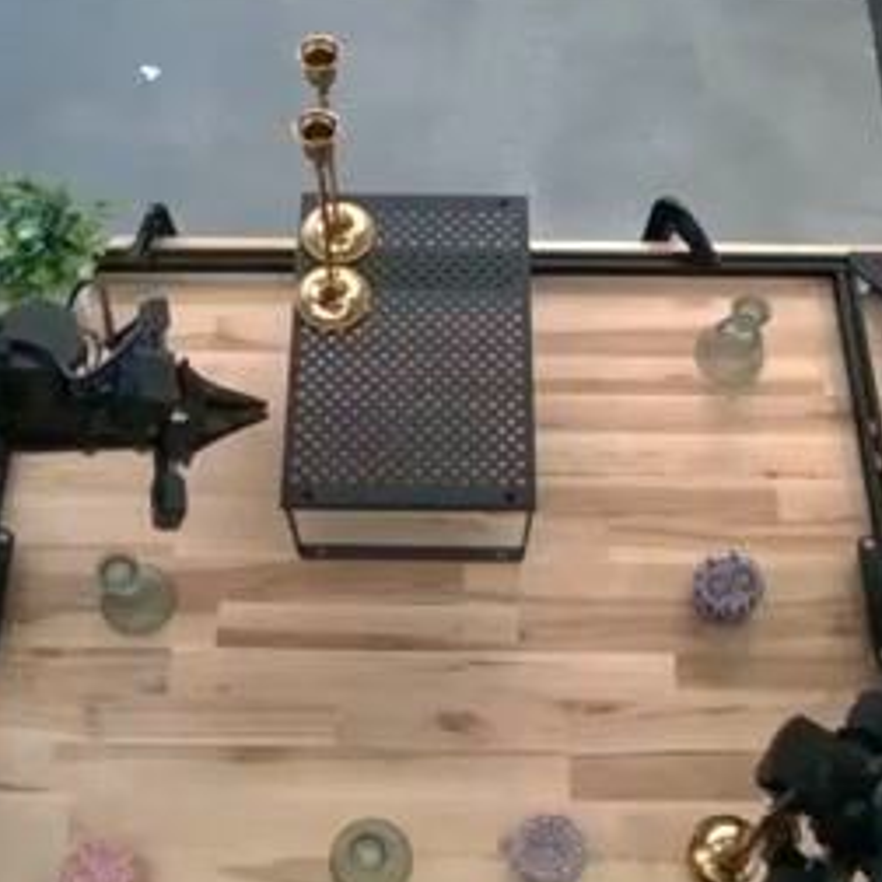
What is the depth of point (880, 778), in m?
0.713
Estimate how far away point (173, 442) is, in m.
0.864
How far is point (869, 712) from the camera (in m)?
0.782
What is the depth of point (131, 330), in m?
0.828
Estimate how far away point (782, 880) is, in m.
0.724
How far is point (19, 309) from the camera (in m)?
0.784
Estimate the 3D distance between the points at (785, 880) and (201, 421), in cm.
53.0
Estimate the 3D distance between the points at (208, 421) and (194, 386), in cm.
3.0
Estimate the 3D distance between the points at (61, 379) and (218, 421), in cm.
14.0
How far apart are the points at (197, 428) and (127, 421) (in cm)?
5.8
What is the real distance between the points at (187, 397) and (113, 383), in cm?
7.1
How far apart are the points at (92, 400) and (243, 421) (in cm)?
12.0
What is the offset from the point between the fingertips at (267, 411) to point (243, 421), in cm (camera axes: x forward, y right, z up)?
-1.9, -1.7, -0.9
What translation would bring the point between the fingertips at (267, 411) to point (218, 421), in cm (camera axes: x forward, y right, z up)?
-3.0, -3.5, -0.9
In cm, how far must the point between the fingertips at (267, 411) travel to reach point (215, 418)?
4.9
